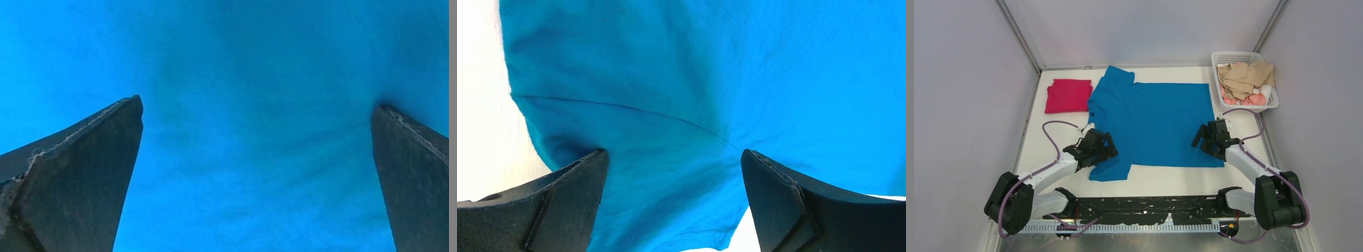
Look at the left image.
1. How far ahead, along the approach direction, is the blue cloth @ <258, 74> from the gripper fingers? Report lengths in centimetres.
1.7 centimetres
